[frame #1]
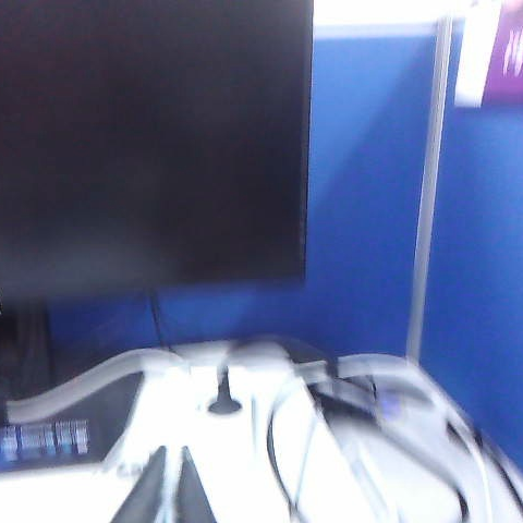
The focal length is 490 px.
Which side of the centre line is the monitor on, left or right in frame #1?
Left.

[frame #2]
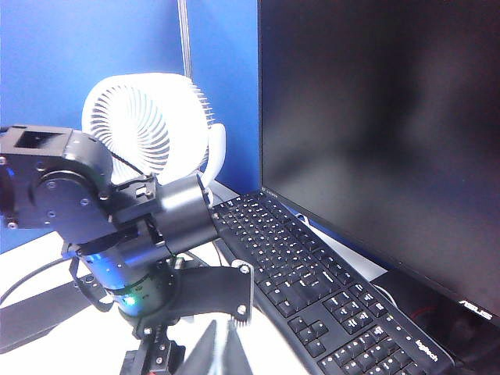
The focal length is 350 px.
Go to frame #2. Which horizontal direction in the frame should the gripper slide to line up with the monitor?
Right.

